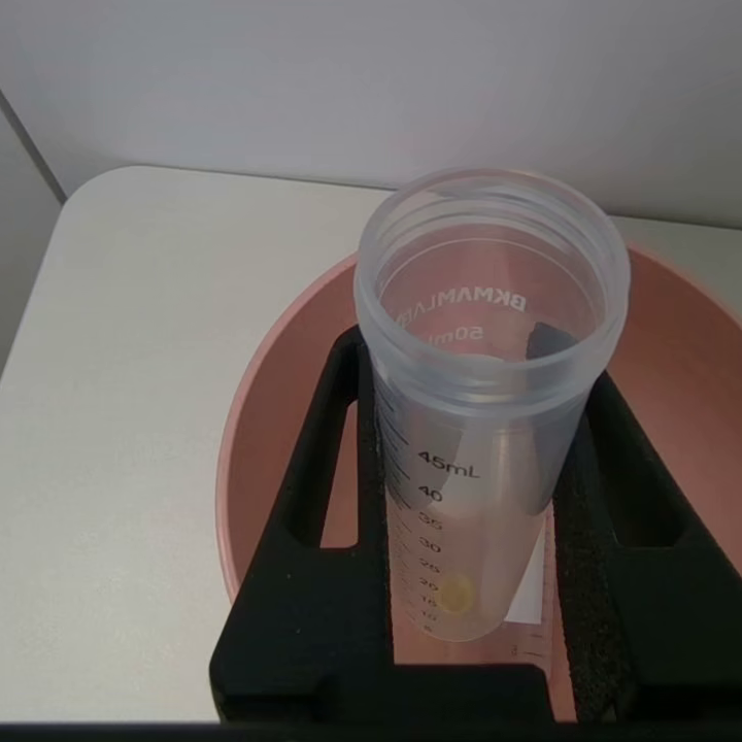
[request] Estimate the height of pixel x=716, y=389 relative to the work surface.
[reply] 0.06 m
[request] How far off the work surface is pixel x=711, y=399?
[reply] 0.06 m
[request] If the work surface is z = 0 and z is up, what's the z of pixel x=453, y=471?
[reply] 0.13 m
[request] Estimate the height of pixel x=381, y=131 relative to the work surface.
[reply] 0.04 m
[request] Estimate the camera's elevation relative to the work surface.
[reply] 0.23 m
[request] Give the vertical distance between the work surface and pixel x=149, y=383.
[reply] 0.00 m
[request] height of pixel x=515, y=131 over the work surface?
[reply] 0.04 m
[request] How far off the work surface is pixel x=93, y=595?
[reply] 0.00 m
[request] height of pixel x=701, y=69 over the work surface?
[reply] 0.08 m
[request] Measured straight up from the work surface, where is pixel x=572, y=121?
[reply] 0.05 m
